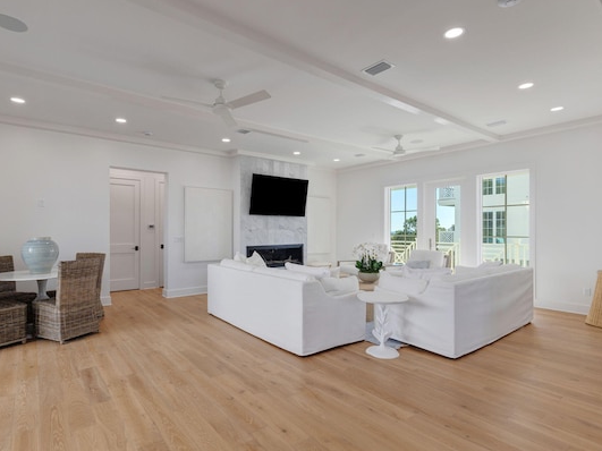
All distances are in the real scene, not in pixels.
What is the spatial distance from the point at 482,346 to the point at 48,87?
5.57 m

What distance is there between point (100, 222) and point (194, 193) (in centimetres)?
174

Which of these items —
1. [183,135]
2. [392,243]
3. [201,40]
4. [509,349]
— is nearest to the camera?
[201,40]

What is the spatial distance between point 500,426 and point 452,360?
1.15 meters

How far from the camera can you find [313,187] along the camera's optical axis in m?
8.72

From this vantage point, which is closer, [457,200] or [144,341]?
[144,341]

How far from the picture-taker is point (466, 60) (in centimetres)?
330

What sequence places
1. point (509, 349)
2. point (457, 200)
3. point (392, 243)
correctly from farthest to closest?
1. point (392, 243)
2. point (457, 200)
3. point (509, 349)

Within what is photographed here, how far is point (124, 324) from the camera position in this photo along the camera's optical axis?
4.53 meters

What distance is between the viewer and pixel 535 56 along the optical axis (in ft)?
10.6

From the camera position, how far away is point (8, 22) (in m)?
2.58

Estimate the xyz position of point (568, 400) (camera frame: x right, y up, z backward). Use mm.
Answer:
(2016, -1324, -2641)

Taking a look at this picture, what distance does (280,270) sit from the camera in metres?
4.01

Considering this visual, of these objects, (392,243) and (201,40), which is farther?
(392,243)

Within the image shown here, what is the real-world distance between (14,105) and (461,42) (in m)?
5.25

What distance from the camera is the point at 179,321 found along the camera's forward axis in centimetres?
474

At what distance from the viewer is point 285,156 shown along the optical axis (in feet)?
24.5

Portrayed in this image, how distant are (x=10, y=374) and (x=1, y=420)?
2.98 feet

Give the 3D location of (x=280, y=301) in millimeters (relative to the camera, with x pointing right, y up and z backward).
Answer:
(-224, -822, -3653)

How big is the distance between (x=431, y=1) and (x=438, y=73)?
1.24 meters

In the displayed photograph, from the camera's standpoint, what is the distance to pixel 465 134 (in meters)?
5.80

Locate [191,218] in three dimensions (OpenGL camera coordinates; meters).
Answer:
(-2.15, 0.14, -6.59)

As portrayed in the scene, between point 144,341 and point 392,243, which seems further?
point 392,243
